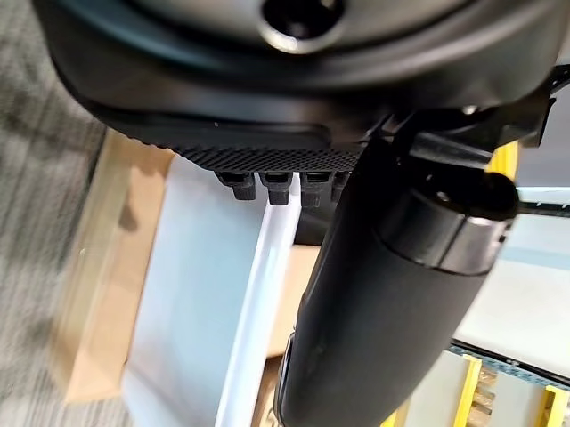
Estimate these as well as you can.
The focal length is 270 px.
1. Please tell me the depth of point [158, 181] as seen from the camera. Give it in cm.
41.3 cm or so.
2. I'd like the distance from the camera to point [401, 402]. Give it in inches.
It's 2.9 in away.
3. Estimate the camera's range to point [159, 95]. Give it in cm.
Close to 5.2 cm.
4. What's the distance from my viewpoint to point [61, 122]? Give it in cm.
Maybe 44.7 cm.
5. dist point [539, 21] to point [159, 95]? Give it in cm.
Looks like 6.4 cm.
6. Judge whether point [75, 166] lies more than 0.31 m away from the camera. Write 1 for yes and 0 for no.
1
